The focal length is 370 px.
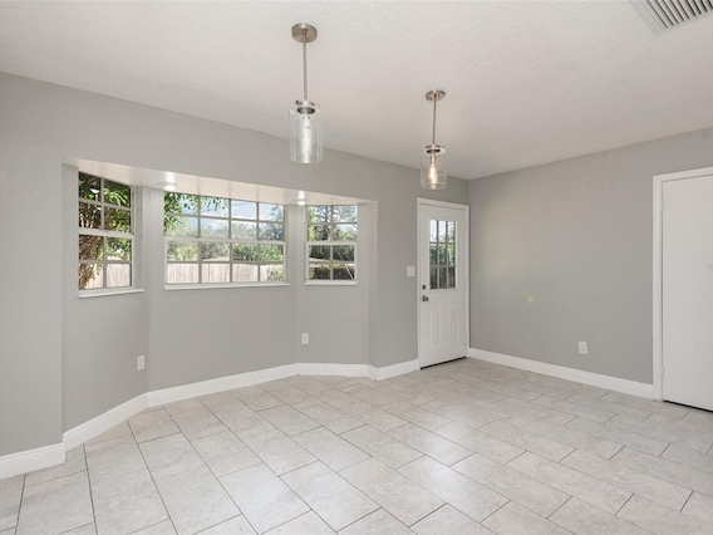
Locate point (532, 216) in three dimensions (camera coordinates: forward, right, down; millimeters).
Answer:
(4644, 2197, -637)

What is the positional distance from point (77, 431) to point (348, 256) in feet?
9.74

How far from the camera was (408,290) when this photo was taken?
4.57 m

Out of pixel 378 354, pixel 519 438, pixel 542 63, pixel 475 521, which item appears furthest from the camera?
pixel 378 354

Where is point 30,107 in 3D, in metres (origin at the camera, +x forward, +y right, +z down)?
(2.38, -2.14, -1.05)

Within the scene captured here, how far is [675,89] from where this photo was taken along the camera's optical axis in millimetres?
2613

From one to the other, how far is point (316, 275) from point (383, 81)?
8.21 feet

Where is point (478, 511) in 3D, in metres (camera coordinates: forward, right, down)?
(2.00, 0.66, 1.31)

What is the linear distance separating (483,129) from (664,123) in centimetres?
151

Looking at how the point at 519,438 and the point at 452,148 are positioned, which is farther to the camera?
the point at 452,148

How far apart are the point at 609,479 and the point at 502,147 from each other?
9.76 ft

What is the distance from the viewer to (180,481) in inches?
88.8

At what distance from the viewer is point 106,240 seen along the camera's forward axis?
10.1 ft

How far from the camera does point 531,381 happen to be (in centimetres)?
424

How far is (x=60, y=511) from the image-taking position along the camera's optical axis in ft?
6.46

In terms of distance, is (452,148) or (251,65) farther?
(452,148)

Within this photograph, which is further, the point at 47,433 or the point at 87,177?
the point at 87,177

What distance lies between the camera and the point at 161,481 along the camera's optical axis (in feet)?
7.39

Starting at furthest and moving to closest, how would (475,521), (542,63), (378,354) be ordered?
1. (378,354)
2. (542,63)
3. (475,521)

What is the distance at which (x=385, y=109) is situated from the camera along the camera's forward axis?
2.91 meters

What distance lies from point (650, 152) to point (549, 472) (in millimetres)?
3226

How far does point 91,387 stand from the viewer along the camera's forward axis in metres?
2.82

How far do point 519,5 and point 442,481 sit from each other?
2.61 meters
